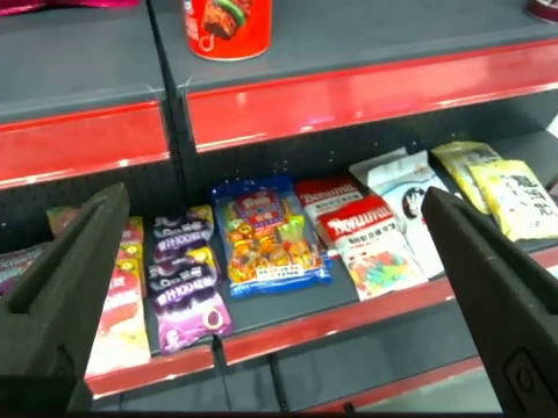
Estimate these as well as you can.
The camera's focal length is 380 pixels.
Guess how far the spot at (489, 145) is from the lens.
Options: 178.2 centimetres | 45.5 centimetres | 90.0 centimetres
90.0 centimetres
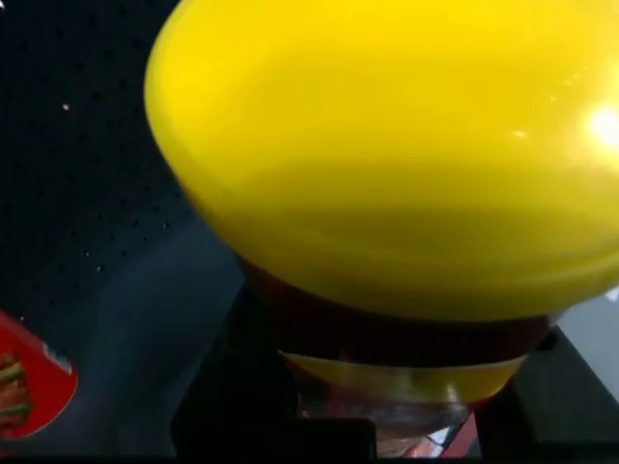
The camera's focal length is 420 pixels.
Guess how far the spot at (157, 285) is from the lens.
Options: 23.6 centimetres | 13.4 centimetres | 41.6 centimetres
41.6 centimetres
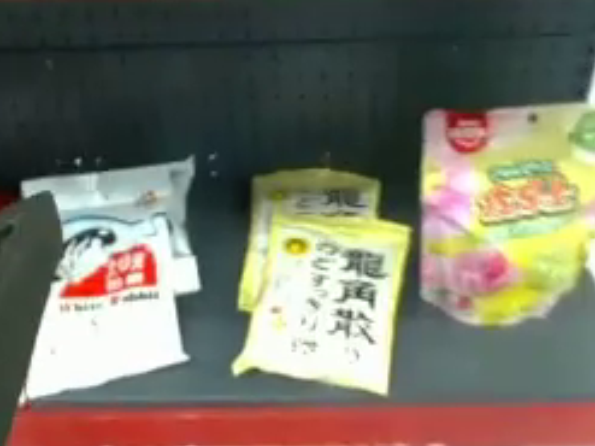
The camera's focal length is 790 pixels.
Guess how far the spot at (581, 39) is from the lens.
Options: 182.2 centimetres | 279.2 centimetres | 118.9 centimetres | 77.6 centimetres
77.6 centimetres
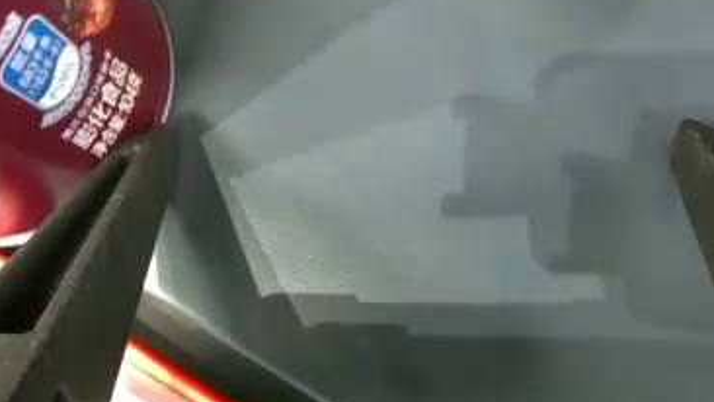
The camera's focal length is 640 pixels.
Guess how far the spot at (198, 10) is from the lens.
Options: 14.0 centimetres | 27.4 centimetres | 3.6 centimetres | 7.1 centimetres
14.0 centimetres
